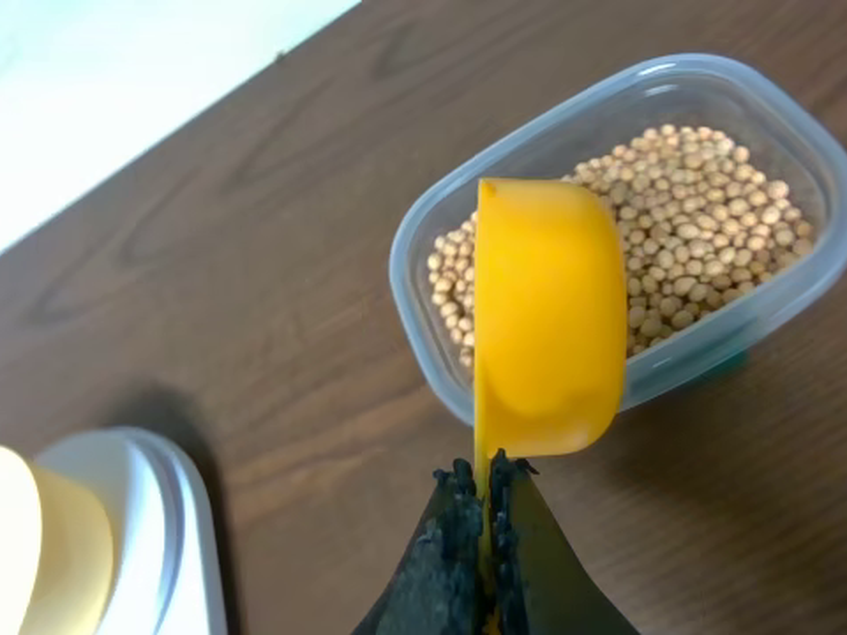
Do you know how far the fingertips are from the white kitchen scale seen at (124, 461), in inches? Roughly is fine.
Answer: 10 in
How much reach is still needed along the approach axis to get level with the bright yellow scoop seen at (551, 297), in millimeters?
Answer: 28 mm
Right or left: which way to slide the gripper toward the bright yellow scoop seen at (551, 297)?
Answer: right
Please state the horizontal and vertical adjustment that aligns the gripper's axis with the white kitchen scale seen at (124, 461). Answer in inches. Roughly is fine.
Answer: 7 in left; 5 in down
